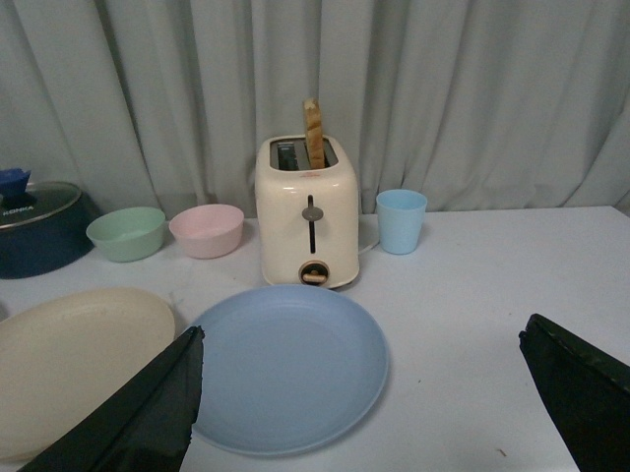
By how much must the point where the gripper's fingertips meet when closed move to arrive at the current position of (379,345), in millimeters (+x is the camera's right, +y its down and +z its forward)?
(61, 90, 320)

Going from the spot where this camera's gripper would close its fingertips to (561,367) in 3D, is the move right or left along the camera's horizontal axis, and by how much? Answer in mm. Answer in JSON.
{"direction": "right", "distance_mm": 44}

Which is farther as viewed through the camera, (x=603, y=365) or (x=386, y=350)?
(x=386, y=350)

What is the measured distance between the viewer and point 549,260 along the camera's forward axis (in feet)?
1.966

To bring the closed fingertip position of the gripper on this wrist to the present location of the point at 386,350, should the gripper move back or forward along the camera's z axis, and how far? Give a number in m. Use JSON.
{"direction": "forward", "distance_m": 0.309}

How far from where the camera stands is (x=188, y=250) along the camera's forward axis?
61.6 centimetres

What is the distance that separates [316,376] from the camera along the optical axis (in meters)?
0.411

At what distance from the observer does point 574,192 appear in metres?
0.725

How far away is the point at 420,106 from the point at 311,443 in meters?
0.506

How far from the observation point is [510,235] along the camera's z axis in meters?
0.665

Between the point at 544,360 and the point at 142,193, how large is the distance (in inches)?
28.02

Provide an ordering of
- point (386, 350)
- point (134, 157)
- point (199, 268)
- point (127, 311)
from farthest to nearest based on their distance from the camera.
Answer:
point (134, 157)
point (199, 268)
point (127, 311)
point (386, 350)

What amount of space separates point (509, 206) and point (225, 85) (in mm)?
554

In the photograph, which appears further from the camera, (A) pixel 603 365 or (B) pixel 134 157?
(B) pixel 134 157

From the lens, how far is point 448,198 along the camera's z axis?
72.6 centimetres

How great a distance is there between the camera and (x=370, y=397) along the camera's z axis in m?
0.373

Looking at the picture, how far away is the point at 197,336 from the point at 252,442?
29.6cm

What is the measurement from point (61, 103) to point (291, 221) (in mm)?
415

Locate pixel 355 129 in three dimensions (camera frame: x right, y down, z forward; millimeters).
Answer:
(64, -177, 619)

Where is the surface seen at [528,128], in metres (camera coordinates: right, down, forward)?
(0.351, -0.186, 0.642)

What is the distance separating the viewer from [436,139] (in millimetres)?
650

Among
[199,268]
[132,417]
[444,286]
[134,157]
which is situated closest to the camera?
[132,417]

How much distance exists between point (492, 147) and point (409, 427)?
19.23 inches

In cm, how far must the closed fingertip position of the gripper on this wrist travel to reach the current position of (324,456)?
29.1

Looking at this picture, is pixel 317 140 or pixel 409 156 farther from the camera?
pixel 409 156

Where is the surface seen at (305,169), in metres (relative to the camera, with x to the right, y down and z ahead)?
(-0.013, -0.093, 0.511)

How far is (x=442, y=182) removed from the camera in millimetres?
699
